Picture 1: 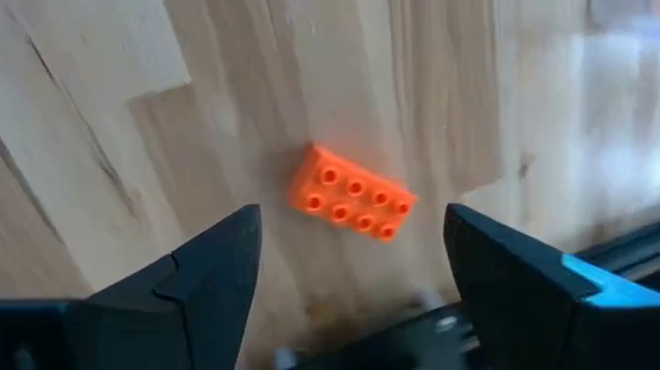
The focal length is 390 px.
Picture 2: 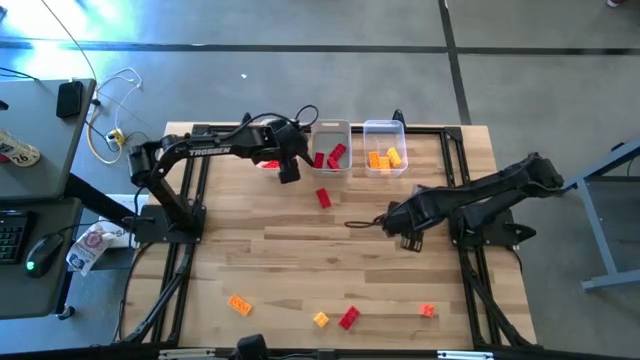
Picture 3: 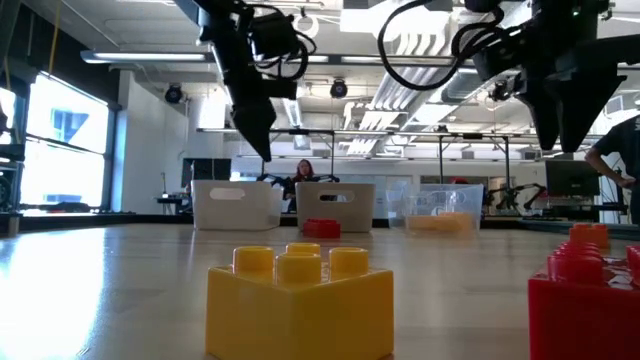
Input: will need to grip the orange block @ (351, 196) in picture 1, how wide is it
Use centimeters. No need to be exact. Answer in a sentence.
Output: It measures about 3 cm.
